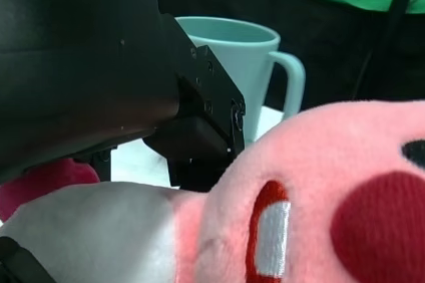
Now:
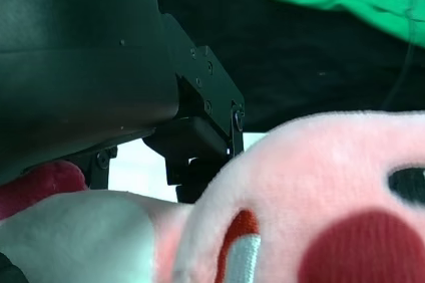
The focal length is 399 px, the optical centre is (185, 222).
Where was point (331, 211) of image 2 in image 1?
moved
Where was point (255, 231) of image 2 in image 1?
moved
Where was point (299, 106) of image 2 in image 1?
out of view
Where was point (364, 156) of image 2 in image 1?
moved
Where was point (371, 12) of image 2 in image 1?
out of view
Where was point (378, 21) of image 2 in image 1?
out of view
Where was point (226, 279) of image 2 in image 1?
moved
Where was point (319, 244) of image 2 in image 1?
moved
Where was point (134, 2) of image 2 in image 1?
on the gripper
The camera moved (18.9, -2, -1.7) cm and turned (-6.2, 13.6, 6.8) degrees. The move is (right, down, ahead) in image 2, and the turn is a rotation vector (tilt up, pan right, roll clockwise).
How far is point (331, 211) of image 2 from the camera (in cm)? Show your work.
Same point in image 1: it moved, so can't triangulate
Depth ≈ 6.7 cm
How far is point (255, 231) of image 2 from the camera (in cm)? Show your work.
Same point in image 1: it moved, so can't triangulate
Depth ≈ 7.2 cm
